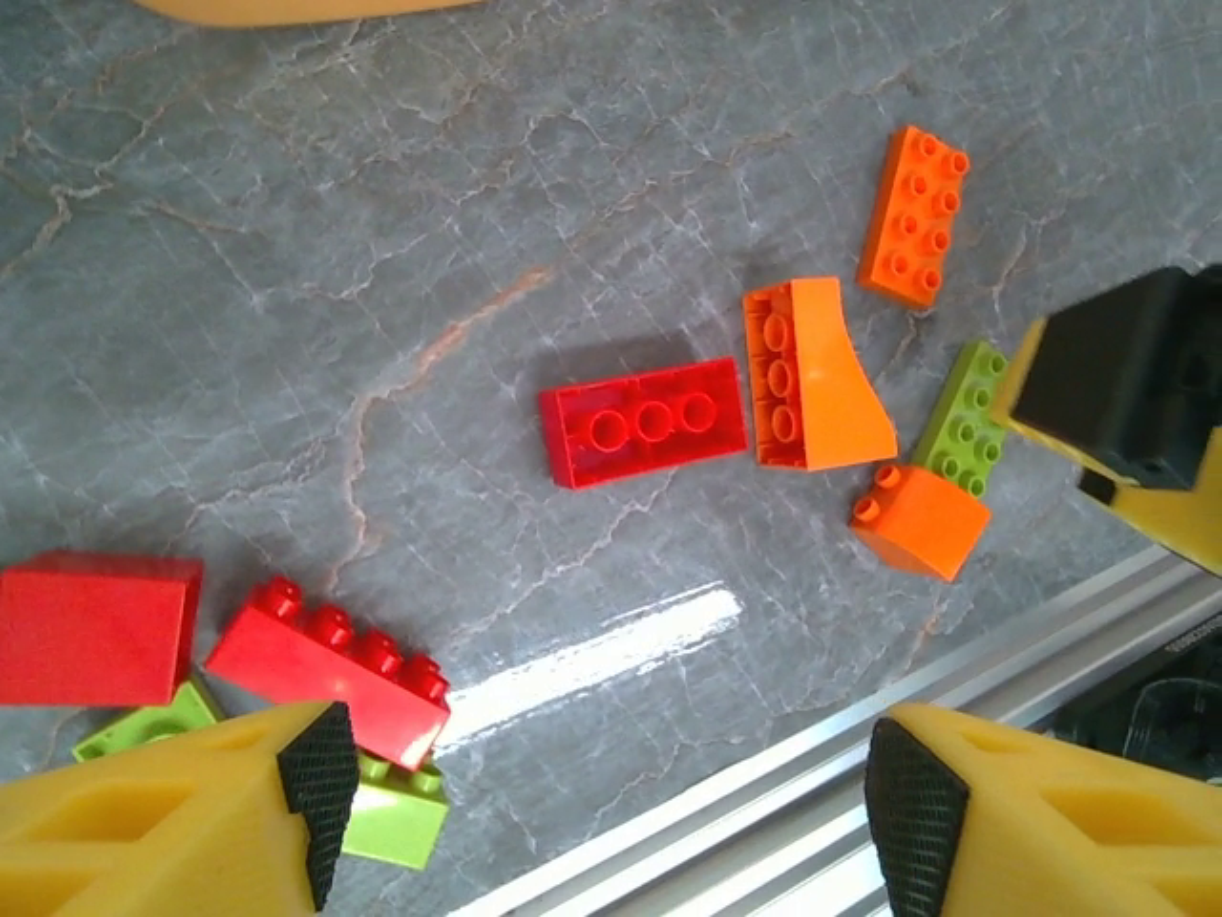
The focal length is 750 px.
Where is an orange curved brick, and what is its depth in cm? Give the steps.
Position in the image: (821, 415)
Endpoints: (810, 280), (828, 466)
Size in the image = √((828 − 810)² + (466 − 280)²) = 187 px
Actual size ≈ 6.2 cm
Depth = focal length × actual size / size in the image = 750 × 6.2 / 187 = 24.9 cm
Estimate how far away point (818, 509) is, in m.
0.289
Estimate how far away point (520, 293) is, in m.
0.244
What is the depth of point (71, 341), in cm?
20.1
